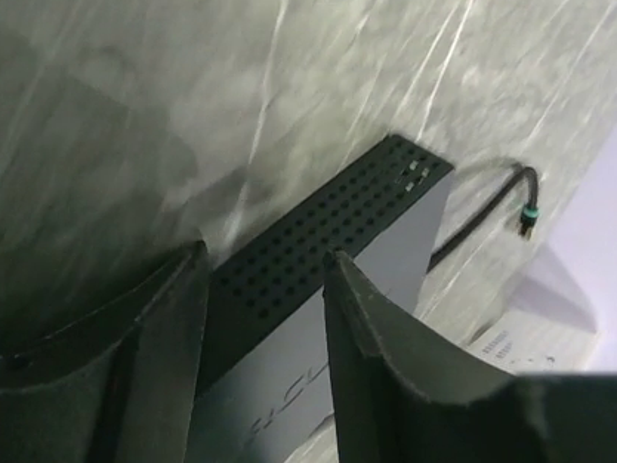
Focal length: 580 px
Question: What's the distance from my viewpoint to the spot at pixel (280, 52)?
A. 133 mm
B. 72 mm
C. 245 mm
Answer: A. 133 mm

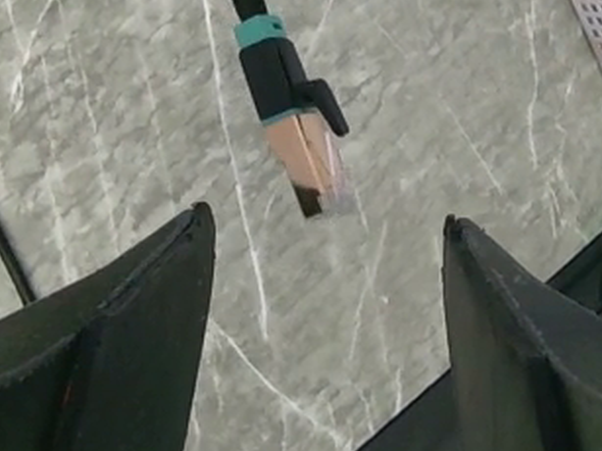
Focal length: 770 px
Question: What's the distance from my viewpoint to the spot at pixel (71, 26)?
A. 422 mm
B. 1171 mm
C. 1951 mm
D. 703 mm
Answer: A. 422 mm

